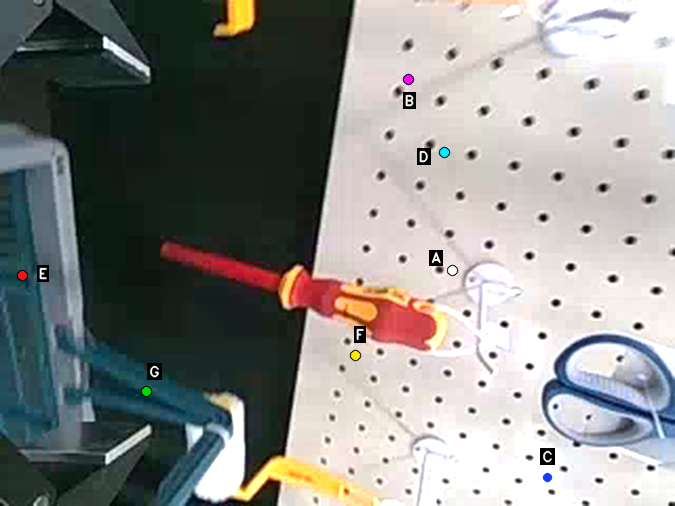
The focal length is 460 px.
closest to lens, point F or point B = Point B
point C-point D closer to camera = Point D
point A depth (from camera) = 336 millimeters
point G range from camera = 293 millimeters
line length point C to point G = 328 millimeters
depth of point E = 287 millimeters
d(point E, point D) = 274 millimeters
